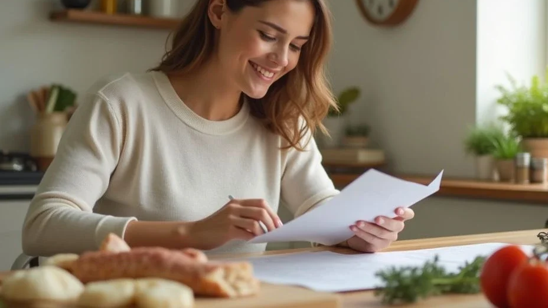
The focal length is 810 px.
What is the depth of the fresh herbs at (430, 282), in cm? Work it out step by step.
Edges: (375, 275), (485, 259)
Real span ≈ 14.0 cm
Apparent span = √((485 - 375)² + (275 - 259)²) = 111 px
Depth = focal length × real span / apparent span = 810 × 14.0 / 111 = 102.2 cm
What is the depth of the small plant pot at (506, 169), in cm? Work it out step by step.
Edges: (505, 159), (505, 182)
Real span ≈ 8.9 cm
Apparent span = 182 - 159 = 23 px
Depth = focal length × real span / apparent span = 810 × 8.9 / 23 = 313.4 cm
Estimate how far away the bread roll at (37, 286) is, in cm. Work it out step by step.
Edges: (2, 284), (84, 287)
Real span ≈ 9.0 cm
Apparent span = √((84 - 2)² + (287 - 284)²) = 82 px
Depth = focal length × real span / apparent span = 810 × 9.0 / 82 = 88.9 cm
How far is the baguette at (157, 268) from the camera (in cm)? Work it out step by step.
Edges: (77, 258), (258, 281)
Real span ≈ 21.5 cm
Apparent span = √((258 - 77)² + (281 - 258)²) = 182 px
Depth = focal length × real span / apparent span = 810 × 21.5 / 182 = 95.7 cm
